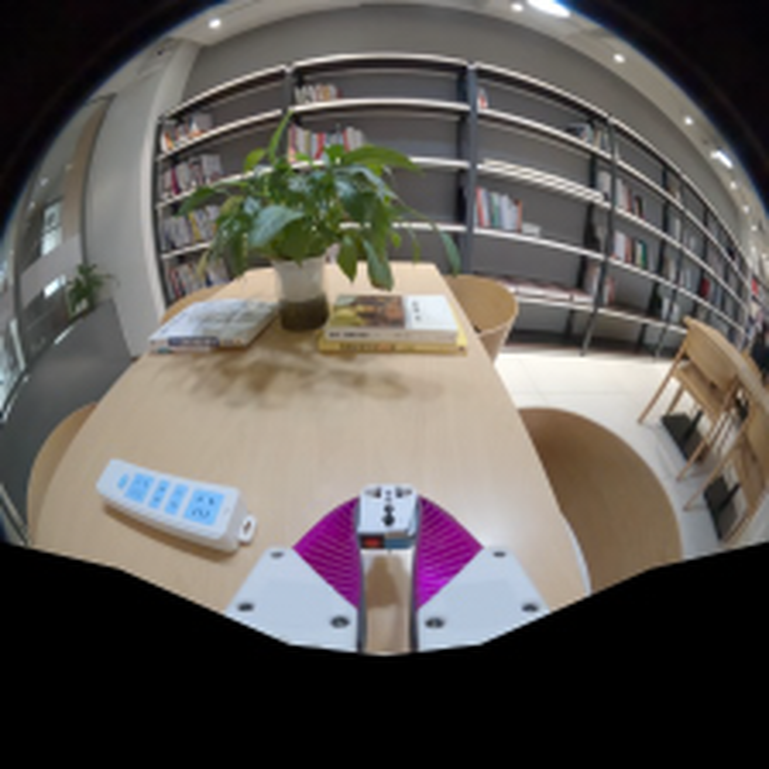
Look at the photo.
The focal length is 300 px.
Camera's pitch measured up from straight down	54 deg
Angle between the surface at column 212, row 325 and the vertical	89 deg
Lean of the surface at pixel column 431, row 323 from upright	86 deg
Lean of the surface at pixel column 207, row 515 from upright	89 deg
